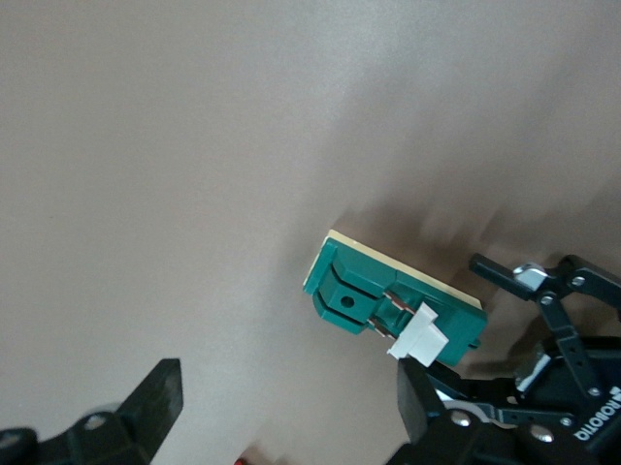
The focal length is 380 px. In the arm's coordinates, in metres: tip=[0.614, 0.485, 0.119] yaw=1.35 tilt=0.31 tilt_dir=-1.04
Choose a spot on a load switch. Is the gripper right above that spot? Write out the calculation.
Load switch: pixel (394, 308)
Where the gripper would land: (324, 284)
Gap right in the image ≈ 0.045 m
Gap up in the image ≈ -0.017 m
Image right, in the arm's axes = (cos(yaw), sin(yaw)) = (cos(1.35), sin(1.35)) = (0.219, 0.976)
Image up, in the arm's axes = (-sin(yaw), cos(yaw)) = (-0.976, 0.219)
Move = gap right × image right + gap up × image up = 0.045 × (0.219, 0.976) + (-0.017) × (-0.976, 0.219) = (0.026, 0.040) m
Goal = tip + move = (0.614, 0.485) + (0.026, 0.040) = (0.640, 0.525) m
Length of the move = √(0.026² + 0.040²) = 0.048 m
Lined up (within 0.02 m)? 0.048 ≥ 0.02, so no
